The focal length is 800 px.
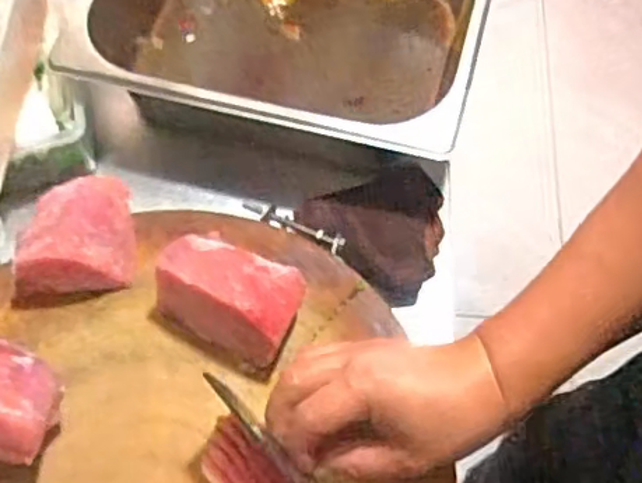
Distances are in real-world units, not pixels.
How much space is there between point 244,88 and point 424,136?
207 mm

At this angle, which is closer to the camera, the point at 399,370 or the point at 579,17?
the point at 399,370

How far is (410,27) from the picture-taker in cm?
75.0

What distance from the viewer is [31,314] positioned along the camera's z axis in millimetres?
553

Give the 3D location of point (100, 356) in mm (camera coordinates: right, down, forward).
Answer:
(-149, 77, 546)

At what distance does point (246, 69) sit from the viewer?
2.383 feet

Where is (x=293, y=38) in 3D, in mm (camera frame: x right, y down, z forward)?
(-26, -188, 738)

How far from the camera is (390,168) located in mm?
664

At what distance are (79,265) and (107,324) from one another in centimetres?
4.7

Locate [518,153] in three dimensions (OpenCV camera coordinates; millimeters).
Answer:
(449, -201, 1816)

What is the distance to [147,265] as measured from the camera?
0.56m

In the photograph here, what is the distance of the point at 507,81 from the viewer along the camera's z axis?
71.16 inches

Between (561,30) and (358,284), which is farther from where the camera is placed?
(561,30)

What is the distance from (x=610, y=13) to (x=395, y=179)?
1388 mm

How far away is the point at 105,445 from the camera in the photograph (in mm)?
523

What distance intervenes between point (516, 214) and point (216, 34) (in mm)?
1200

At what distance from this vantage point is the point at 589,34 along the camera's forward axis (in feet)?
5.97

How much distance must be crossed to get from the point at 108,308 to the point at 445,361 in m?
0.24

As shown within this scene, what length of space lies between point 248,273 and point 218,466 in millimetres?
119

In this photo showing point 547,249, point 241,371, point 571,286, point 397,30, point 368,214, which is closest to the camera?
point 571,286

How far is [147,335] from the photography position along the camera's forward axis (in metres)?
0.55

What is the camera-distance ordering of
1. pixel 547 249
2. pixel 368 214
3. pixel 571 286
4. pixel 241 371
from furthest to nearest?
pixel 547 249 → pixel 368 214 → pixel 241 371 → pixel 571 286

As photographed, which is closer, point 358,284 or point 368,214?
point 358,284
